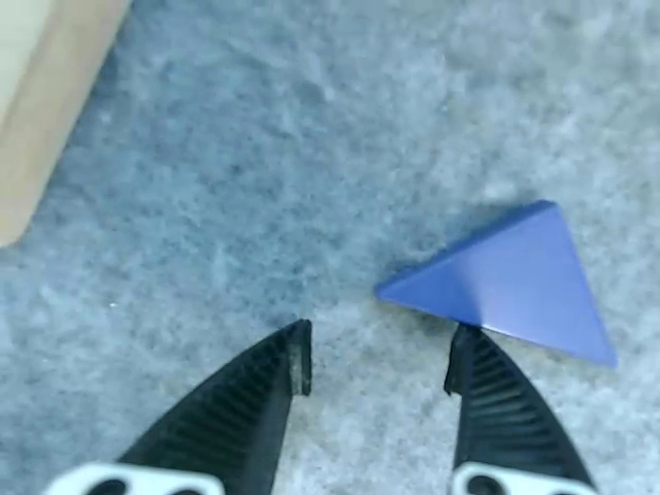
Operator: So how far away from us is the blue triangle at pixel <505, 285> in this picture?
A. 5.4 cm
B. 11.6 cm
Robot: B. 11.6 cm
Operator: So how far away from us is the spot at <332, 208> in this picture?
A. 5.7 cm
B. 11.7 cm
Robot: B. 11.7 cm
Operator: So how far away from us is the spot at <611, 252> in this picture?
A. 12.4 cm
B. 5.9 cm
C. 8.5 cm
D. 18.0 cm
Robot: A. 12.4 cm
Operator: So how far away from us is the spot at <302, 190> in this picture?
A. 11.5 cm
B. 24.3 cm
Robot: A. 11.5 cm
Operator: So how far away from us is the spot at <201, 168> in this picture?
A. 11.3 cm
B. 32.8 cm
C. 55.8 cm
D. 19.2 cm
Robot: A. 11.3 cm
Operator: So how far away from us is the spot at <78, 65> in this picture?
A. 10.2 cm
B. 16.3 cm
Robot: A. 10.2 cm
